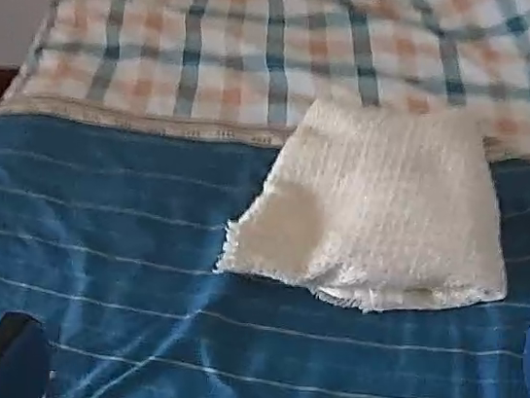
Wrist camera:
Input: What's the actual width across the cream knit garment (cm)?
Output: 29.0
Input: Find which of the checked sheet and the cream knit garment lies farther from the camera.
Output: checked sheet
